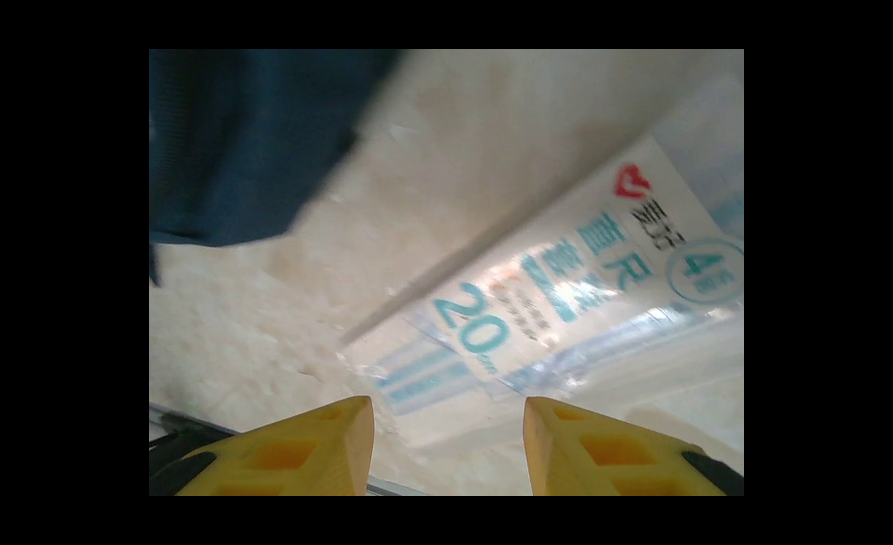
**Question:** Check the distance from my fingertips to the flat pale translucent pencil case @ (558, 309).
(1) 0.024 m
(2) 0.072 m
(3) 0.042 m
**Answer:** (2) 0.072 m

